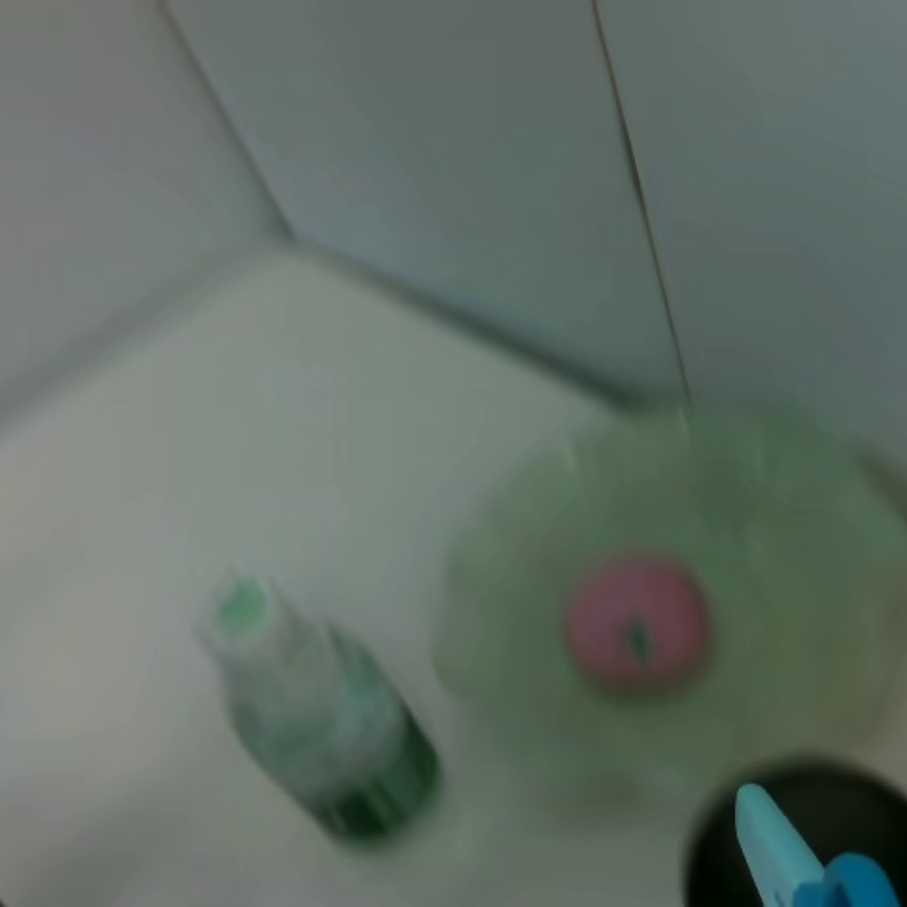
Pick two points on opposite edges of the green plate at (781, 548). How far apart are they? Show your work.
True size ≈ 21.5 cm
Opposite edges: (446, 686), (898, 515)
Size in the image = √((898 - 446)² + (686 - 515)²) = 483 px
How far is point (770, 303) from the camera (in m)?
0.52
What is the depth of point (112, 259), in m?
0.82
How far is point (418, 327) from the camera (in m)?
0.79
